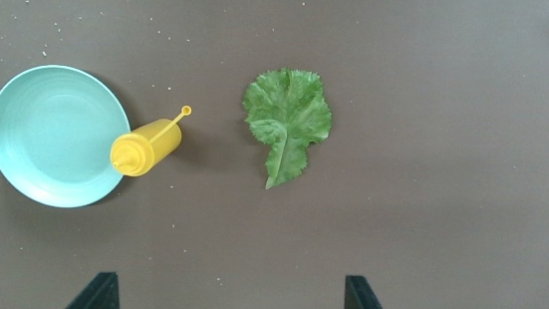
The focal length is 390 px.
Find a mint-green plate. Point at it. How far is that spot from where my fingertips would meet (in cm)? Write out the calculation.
Where the fingertips would meet: at (235, 283), depth ~ 16.4 cm
Mint-green plate: at (55, 122), depth ~ 54.3 cm
Ahead = object depth - fingertip depth = 54.3 - 16.4 = 37.9 cm
Right of the fingertips ~ -28.0 cm
Down from the fingertips ~ -9.0 cm
Straight-line distance = sqrt(ahead**2 + right**2 + down**2) = sqrt(37.9**2 + (-28.0)**2 + (-9.0)**2) = 48.0 cm
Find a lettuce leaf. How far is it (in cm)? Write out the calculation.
Location: (285, 106)
Edges: (274, 70), (304, 168)
Size in the image = sqrt((304 - 274)**2 + (168 - 70)**2) = 102 px
Actual size ~ 14.1 cm
Depth = focal length * actual size / size in the image = 390 * 14.1 / 102 = 53.9 cm
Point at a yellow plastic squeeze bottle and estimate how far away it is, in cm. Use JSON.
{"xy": [137, 151], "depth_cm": 39.7}
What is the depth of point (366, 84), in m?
0.534
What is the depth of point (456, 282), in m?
0.586
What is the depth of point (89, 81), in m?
0.518
